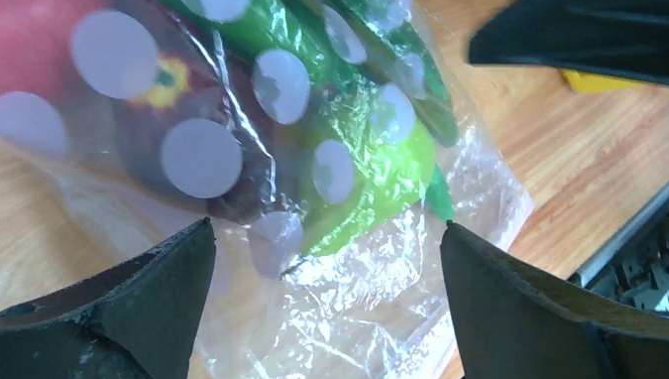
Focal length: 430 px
**Which is more close to camera, pixel (606,143) or the dark purple fruit?**
dark purple fruit

**How far is pixel (596,64) from me, looking through this camera? Report lengths in millimeters. Leave out the unit.**
151

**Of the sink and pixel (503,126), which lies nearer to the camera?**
Can't see any sink.

**What's the distance to pixel (533,294) from the camera position? Report lengths in millimeters. Leave out the unit.**
89

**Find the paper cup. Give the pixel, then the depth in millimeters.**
Paper cup not visible.

